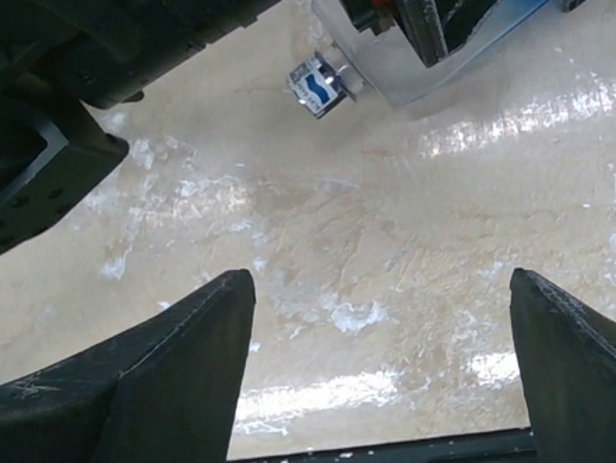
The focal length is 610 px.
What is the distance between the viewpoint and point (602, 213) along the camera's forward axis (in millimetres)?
322

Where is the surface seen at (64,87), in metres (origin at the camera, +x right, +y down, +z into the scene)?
(-0.087, -0.052, 0.230)

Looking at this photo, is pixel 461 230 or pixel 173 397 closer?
pixel 173 397

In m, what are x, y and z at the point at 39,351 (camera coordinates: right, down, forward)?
(-0.193, 0.087, 0.470)

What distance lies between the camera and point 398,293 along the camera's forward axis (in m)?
0.368

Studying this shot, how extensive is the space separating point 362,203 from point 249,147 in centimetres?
8.5

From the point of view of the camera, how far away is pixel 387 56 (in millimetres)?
354

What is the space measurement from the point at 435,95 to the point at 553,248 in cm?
11.3

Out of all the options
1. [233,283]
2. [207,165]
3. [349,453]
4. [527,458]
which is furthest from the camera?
[207,165]

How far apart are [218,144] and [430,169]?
143 mm

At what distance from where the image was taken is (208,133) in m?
0.410

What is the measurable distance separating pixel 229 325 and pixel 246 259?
0.904 feet

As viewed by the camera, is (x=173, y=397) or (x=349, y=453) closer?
(x=173, y=397)

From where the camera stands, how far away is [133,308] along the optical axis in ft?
1.438

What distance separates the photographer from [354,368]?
1.248 feet

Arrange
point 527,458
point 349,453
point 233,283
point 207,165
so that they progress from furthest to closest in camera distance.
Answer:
1. point 207,165
2. point 349,453
3. point 527,458
4. point 233,283

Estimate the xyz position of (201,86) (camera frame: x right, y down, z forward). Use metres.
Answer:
(-0.069, -0.097, 0.411)

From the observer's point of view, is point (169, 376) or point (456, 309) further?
point (456, 309)

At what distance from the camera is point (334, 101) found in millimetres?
321

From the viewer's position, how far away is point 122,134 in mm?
435

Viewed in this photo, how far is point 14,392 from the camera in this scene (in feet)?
0.268

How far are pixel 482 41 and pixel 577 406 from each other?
27.9 centimetres

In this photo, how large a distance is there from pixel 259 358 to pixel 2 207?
0.695 ft
